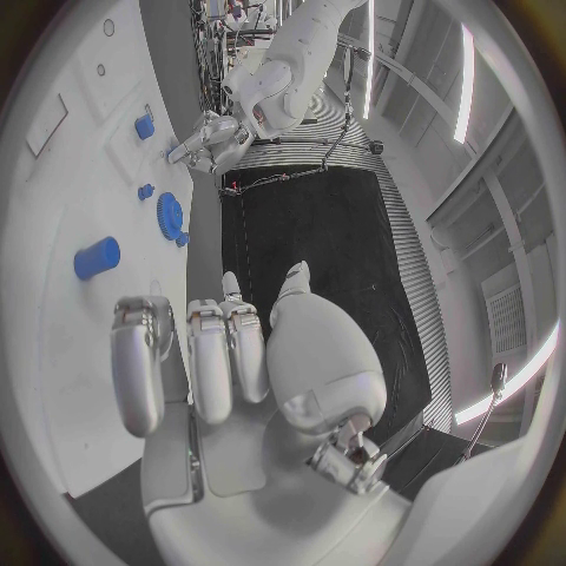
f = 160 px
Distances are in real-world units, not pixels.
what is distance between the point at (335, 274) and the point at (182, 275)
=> around 0.915 m
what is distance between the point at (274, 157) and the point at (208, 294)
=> around 1.030 m
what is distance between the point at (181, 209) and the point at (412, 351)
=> around 1.471 m
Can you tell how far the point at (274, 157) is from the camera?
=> around 1.059 m
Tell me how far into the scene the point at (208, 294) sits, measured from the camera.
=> around 0.410 m
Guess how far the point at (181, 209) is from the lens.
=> around 0.225 m
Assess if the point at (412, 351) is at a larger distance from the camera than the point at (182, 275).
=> yes
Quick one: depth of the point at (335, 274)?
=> around 0.991 m
